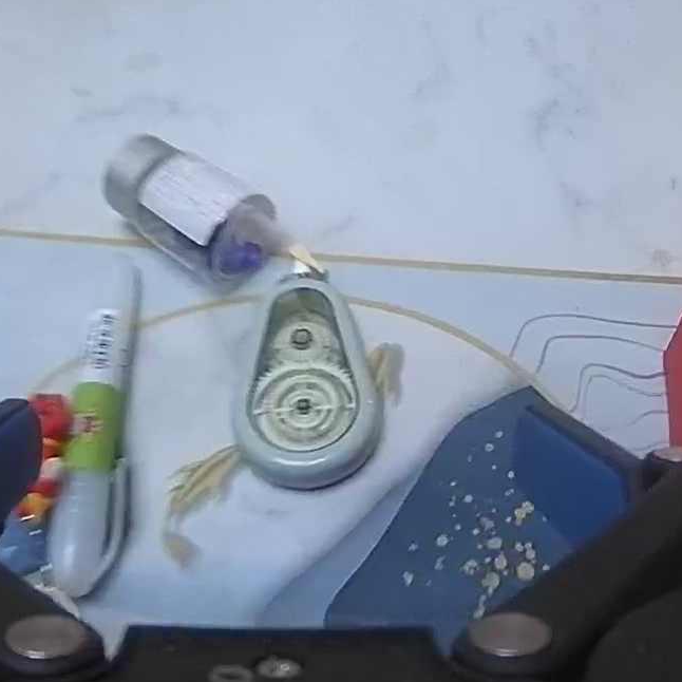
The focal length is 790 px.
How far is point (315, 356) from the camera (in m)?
0.28
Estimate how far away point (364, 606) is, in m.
0.23
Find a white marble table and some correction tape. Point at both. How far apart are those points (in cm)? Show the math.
White marble table: at (352, 35), depth: about 42.9 cm
Correction tape: at (309, 394), depth: about 27.0 cm
Difference across the image: about 16.8 cm
Depth difference = 42.9 - 27.0 = 15.9 cm
Distance = sqrt(difference across the image^2 + depth difference^2) = sqrt(16.8^2 + 15.9^2) = 23.1 cm
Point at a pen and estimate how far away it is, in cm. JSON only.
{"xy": [98, 415], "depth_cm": 26.9}
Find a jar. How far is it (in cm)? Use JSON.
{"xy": [188, 209], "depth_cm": 30.3}
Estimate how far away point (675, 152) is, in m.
0.34
